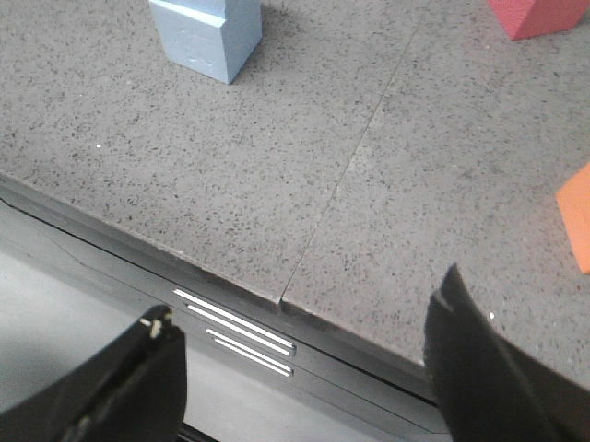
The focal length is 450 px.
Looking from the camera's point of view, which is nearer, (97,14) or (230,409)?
(97,14)

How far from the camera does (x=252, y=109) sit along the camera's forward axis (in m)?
0.364

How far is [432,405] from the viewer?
1.497 feet

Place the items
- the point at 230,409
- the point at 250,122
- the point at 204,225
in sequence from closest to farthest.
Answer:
the point at 204,225, the point at 250,122, the point at 230,409

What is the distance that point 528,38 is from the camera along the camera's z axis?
1.315 ft

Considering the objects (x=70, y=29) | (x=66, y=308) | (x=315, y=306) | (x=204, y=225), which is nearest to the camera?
(x=315, y=306)

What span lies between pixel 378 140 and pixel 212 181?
0.431ft

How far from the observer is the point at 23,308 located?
1.162 meters

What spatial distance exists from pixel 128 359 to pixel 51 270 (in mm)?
1268

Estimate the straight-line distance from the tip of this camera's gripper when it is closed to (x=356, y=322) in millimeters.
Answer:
183

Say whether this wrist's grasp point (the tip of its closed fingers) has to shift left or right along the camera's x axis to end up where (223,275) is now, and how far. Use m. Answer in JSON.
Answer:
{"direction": "left", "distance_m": 0.049}

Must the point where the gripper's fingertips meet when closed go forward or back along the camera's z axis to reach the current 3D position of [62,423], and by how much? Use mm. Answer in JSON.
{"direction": "back", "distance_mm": 50}

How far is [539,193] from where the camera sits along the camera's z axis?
33.4 centimetres

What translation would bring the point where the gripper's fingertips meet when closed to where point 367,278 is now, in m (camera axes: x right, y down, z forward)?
(0.047, 0.014, 0.188)

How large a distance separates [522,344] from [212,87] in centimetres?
29.2

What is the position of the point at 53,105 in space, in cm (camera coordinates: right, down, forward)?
(-18.8, -8.3, 36.2)

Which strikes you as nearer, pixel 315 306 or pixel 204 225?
pixel 315 306

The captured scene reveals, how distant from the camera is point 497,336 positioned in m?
0.092

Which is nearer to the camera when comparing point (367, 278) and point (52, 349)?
point (367, 278)

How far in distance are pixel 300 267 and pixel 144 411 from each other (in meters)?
0.219

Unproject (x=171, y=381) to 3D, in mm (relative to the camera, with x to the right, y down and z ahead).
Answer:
(-28, 39, 105)

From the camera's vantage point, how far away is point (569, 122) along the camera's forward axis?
36.3 centimetres

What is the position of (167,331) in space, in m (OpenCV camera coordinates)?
(-0.028, 0.027, 0.103)

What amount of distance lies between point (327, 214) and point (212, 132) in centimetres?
11.2

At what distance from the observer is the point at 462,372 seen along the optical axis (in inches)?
3.62

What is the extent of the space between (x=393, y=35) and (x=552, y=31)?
5.49 inches

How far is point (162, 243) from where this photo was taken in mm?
313
